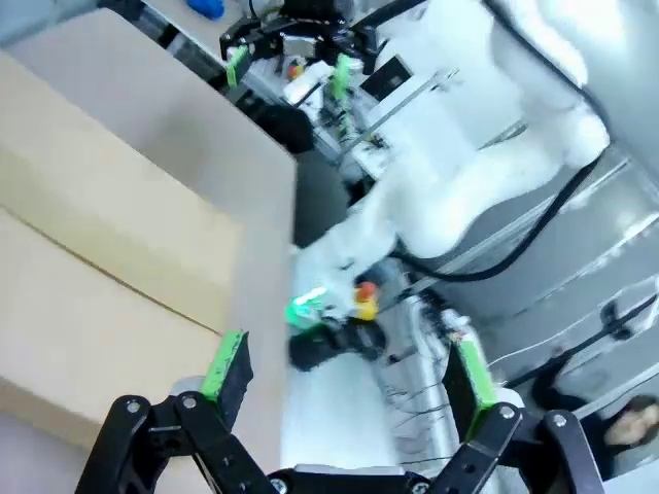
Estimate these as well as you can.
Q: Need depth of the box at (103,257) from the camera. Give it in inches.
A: 9.6
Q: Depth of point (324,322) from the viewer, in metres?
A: 0.736
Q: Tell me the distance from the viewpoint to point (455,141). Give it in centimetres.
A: 192.3
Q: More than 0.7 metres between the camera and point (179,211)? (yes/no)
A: no
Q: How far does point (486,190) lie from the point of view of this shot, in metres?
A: 0.635
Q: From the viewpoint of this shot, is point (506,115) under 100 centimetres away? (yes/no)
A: no
